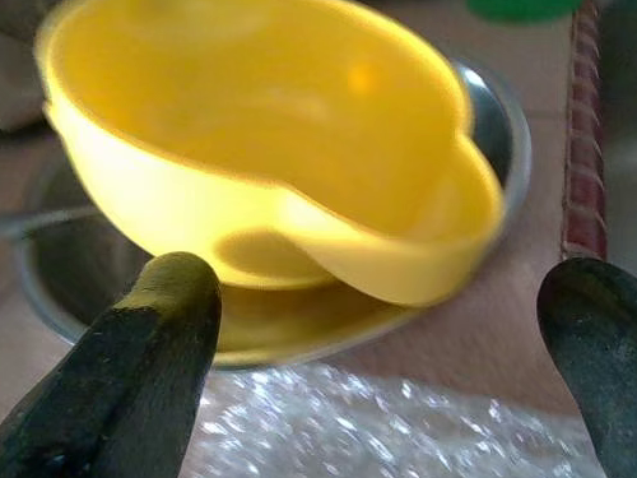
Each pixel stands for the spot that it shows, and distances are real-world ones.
> Measure the spot at (242, 33) to the spot at (596, 335), straight line.
That's roughly 15 centimetres.
> Measure the spot at (544, 74) to the spot at (292, 274), straight line.
That's roughly 17 centimetres.
> Measure the spot at (129, 195) to the spot at (245, 204), straight line.
That's roughly 3 centimetres.
